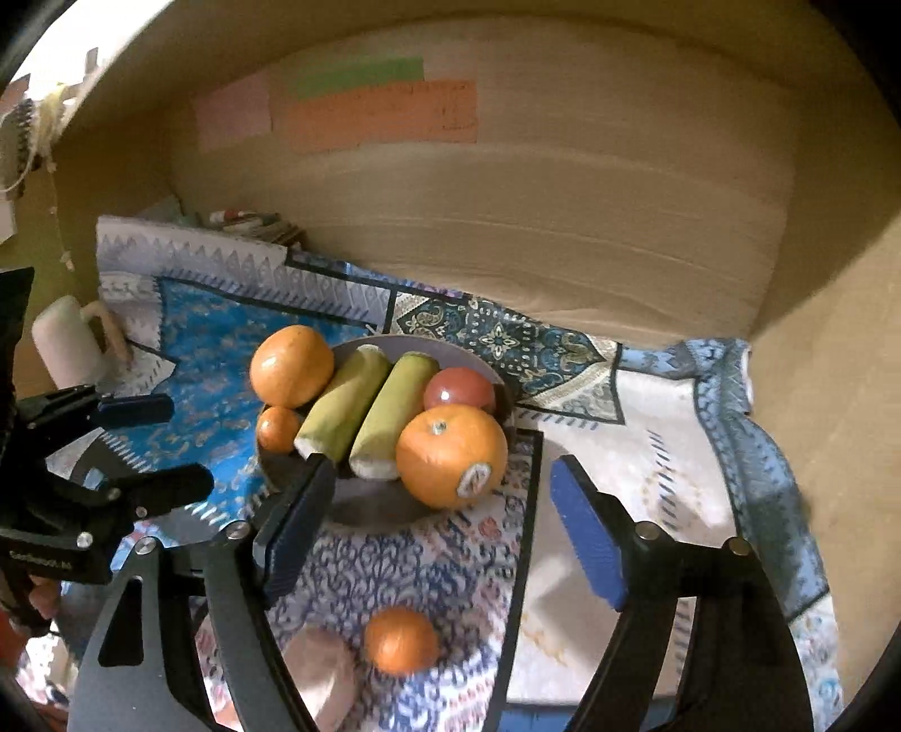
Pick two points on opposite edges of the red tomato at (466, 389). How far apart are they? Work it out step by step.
Physical size ≈ 4.7 cm
Edges: (426, 387), (495, 391)
Size in pixels = sqrt((495 - 426)^2 + (391 - 387)^2) = 69 px
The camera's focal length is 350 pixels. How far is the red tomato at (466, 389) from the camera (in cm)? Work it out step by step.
Distance from the camera = focal length * physical size / size in pixels = 350 * 4.7 / 69 = 23.8 cm
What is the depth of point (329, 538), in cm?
19.2
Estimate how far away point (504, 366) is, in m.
0.341
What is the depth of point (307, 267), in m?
0.327
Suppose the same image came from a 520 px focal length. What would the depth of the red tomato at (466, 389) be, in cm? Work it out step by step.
Distance from the camera = focal length * physical size / size in pixels = 520 * 4.7 / 69 = 35.4 cm
